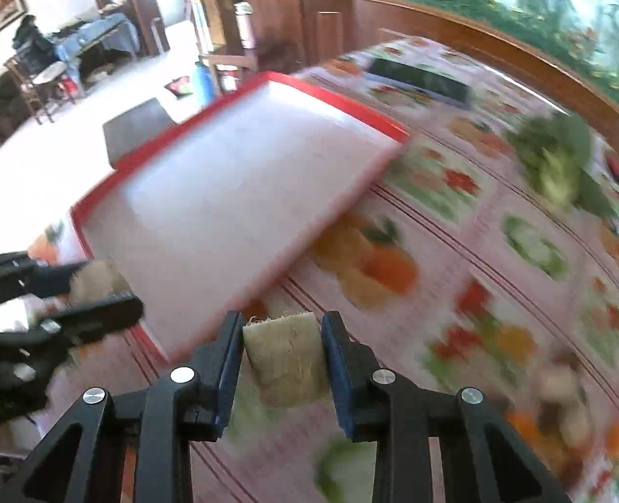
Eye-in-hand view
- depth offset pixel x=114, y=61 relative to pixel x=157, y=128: 181.5 centimetres
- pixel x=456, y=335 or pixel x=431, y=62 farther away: pixel x=431, y=62
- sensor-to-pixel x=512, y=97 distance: 37.4 centimetres
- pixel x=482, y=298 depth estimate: 20.6 centimetres
